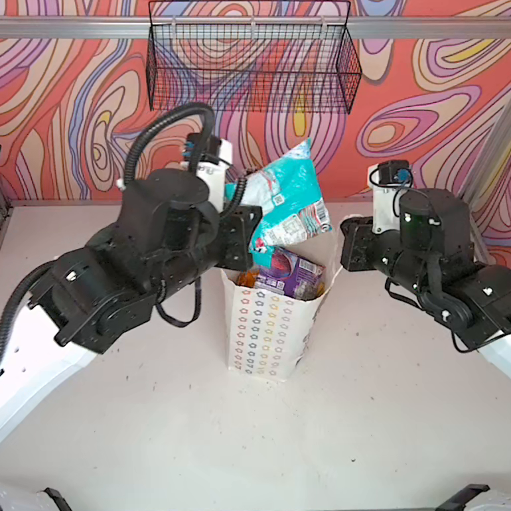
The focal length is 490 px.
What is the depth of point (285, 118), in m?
1.115
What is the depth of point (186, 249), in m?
0.444
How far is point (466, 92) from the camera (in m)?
1.063
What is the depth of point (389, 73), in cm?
102.9
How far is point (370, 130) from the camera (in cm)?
113.8
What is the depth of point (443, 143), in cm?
116.9
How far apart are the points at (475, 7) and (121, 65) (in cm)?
69.8
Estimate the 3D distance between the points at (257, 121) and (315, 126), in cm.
13.8
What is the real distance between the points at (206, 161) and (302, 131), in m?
0.697
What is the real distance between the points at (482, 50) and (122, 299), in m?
0.965
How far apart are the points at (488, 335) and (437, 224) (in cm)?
12.0
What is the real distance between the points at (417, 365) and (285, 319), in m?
0.350
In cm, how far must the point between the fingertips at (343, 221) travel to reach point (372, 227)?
10.7
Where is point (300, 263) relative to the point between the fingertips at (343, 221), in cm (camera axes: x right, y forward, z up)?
-4.3, 11.6, -6.7
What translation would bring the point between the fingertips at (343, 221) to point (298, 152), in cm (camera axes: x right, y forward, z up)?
-8.7, -11.0, 8.3
